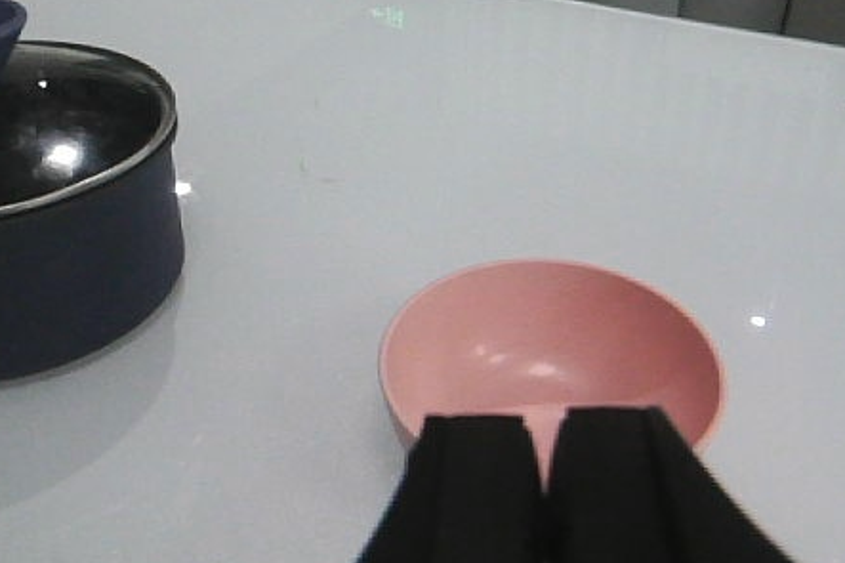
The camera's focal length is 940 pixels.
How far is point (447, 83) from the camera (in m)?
0.714
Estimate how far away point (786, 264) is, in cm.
54.1
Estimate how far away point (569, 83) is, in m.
0.730
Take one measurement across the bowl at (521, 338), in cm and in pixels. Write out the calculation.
Real size ~ 13.5 cm
Edges: (380, 367), (721, 367)
Size in the image = 721 - 380 = 341 px
